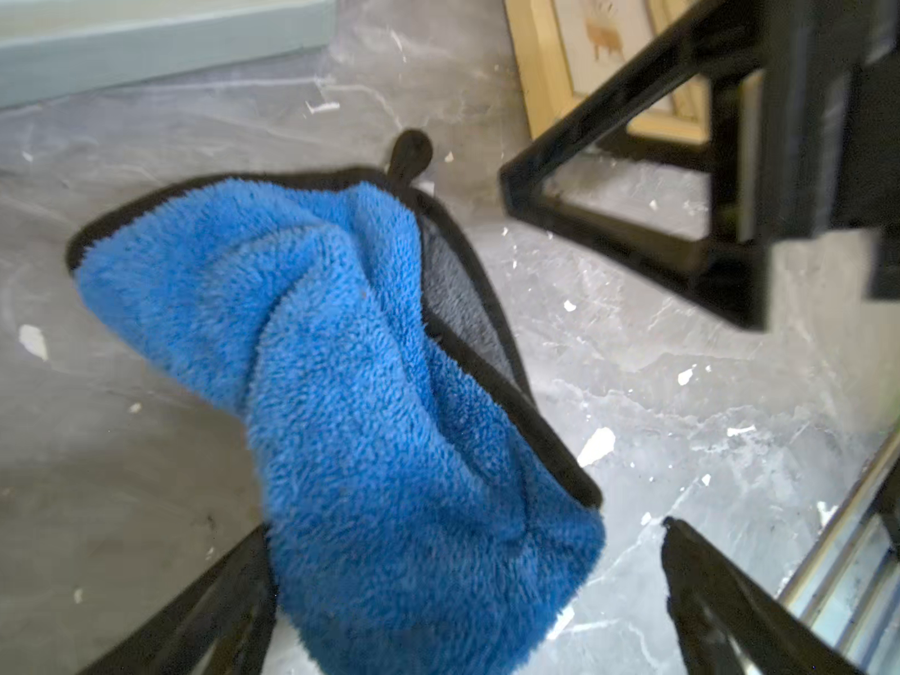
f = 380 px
Prompt: How close are the fingertips to the blue cloth located at (437, 547), distance-wise? Use a full sentence.
Response: The straight-line distance between the gripper tips and the blue cloth located at (437, 547) is 0.9 cm.

